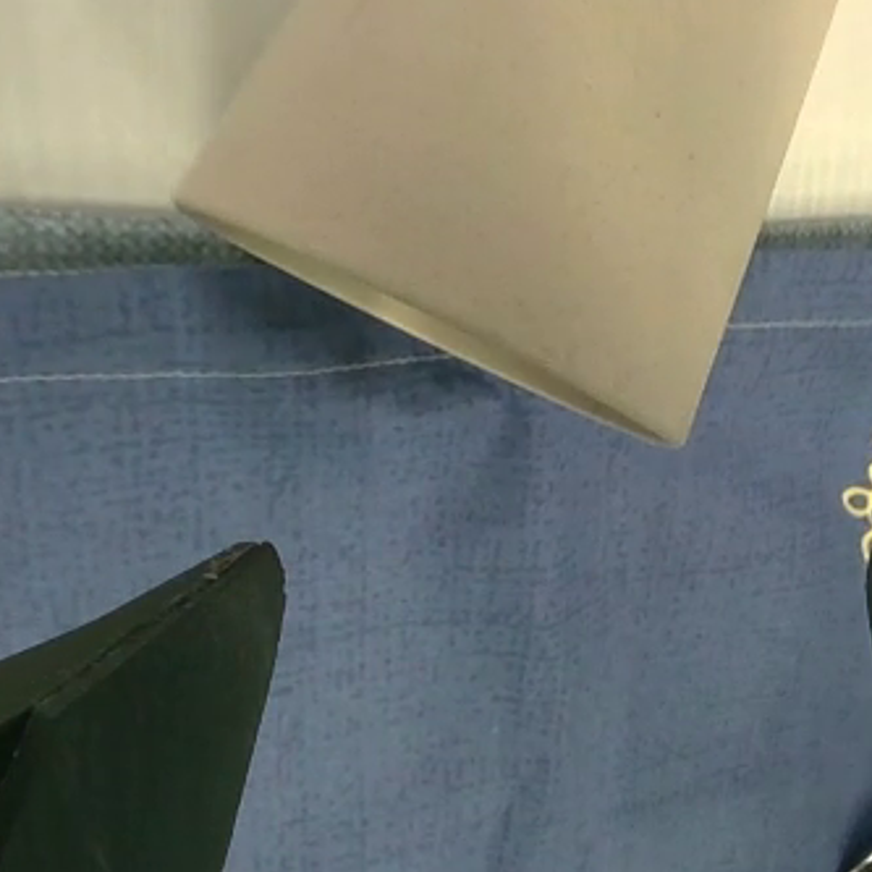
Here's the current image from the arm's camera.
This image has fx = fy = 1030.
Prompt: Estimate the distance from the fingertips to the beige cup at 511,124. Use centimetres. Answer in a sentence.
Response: From the end effector fingertips to the beige cup at 511,124 it is 6.2 cm.

